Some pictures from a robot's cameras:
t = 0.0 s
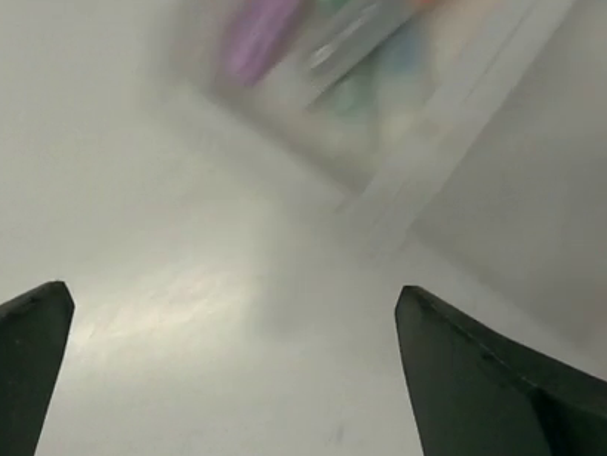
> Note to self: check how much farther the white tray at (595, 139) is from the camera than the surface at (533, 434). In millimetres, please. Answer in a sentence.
It's 200 millimetres deeper.
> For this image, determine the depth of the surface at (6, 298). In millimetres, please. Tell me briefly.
Close to 306 millimetres.
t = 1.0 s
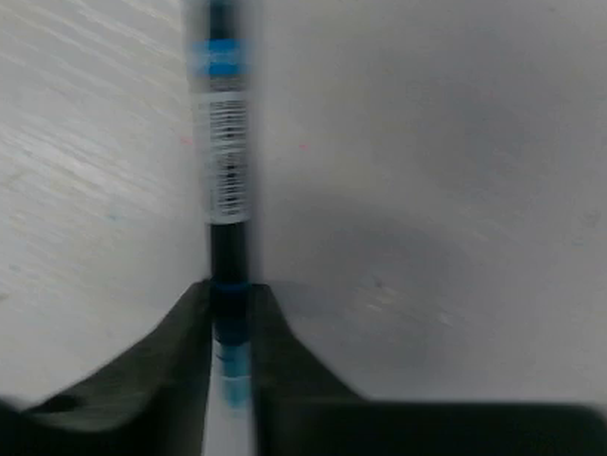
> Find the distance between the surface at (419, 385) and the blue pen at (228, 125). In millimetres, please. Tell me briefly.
~86 millimetres
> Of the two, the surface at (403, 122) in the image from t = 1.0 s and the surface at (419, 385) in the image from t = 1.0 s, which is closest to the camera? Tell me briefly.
the surface at (403, 122) in the image from t = 1.0 s
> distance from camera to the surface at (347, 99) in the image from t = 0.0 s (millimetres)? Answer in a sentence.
The camera is 281 millimetres from the surface at (347, 99) in the image from t = 0.0 s.
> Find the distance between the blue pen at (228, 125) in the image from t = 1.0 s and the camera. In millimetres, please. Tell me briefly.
Roughly 130 millimetres from the viewpoint.
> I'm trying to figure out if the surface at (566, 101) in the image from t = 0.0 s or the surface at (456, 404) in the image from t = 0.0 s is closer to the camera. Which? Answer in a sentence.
The surface at (456, 404) in the image from t = 0.0 s is nearer.
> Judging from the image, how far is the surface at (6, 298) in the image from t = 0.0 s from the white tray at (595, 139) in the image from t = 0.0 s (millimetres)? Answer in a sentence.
It's about 309 millimetres.
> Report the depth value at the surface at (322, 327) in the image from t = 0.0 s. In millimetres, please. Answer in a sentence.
I'd say 291 millimetres.
